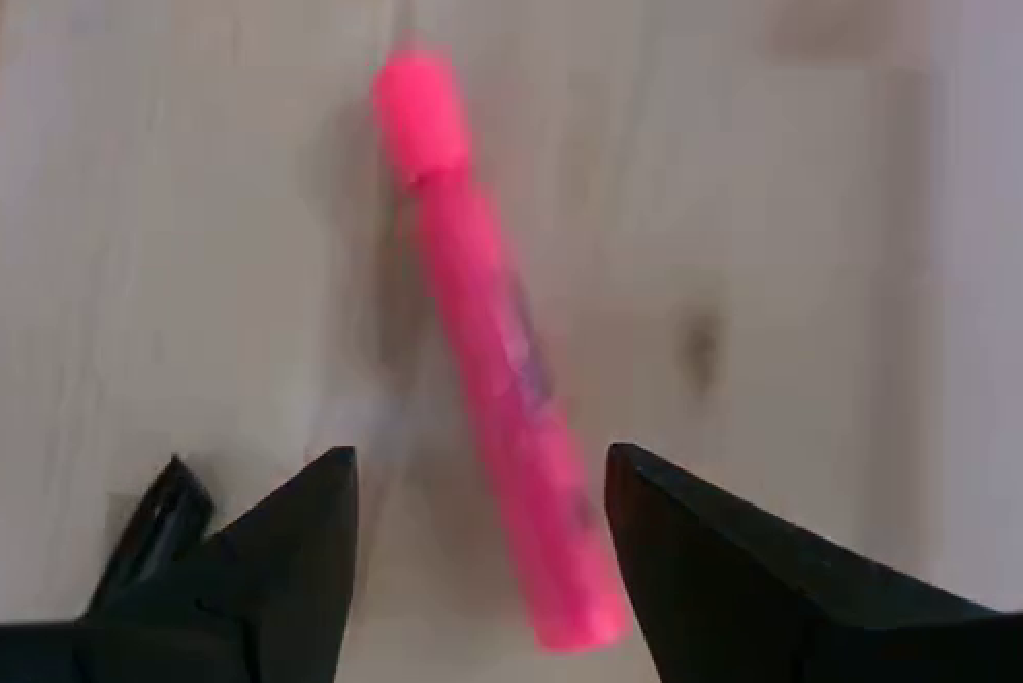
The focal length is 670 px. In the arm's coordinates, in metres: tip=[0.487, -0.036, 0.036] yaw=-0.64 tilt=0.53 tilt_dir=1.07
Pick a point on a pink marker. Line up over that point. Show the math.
Pink marker: at (529, 450)
Spot straight below the gripper: (495, 481)
Error right in the picture ~ 0.007 m
Error up in the picture ~ 0.005 m
Picture right, in the arm's axes = (cos(yaw), sin(yaw)) = (cos(-0.64), sin(-0.64)) = (0.802, -0.597)
Picture up, in the arm's axes = (-sin(yaw), cos(yaw)) = (0.597, 0.802)
Move = error right * picture right + error up * picture up = 0.007 * (0.802, -0.597) + 0.005 * (0.597, 0.802) = (0.009, 0.000) m
Target = tip + move = (0.487, -0.036) + (0.009, 0.000) = (0.496, -0.036) m
Distance to move = sqrt(0.009**2 + 0.000**2) = 0.009 m
Lined up already (within 0.02 m)? 0.009 < 0.02, so yes
